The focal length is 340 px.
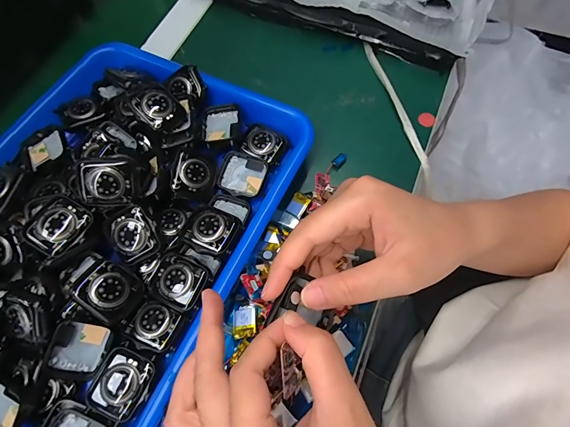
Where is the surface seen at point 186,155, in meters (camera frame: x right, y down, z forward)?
(-0.082, -0.048, 0.279)

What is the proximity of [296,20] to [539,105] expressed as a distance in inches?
21.17

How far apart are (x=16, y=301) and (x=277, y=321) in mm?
184

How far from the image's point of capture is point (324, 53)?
0.386 metres

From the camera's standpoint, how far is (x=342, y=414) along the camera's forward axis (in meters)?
0.149

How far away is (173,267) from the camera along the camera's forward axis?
0.812 feet

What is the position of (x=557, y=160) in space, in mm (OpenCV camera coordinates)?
(489, -95, 602)

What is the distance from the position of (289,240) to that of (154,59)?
0.262 metres

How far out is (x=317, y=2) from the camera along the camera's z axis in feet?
1.136

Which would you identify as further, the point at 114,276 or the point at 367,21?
the point at 367,21

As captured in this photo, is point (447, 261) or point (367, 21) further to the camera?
point (367, 21)

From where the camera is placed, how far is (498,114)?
0.646 m

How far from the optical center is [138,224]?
248 millimetres

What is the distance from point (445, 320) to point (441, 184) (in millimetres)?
437

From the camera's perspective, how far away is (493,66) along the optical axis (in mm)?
661

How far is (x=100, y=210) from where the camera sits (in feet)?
0.835

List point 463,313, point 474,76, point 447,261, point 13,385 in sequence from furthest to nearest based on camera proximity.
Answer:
point 474,76 > point 463,313 > point 13,385 > point 447,261

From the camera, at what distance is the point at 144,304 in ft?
0.813

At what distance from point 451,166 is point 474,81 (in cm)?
17.2

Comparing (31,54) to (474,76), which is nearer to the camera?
(474,76)

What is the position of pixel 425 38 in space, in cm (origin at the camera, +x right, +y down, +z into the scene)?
(13.9, -17.3, 33.2)

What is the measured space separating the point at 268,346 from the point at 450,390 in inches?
6.86

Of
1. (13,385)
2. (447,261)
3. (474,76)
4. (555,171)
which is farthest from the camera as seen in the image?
(474,76)
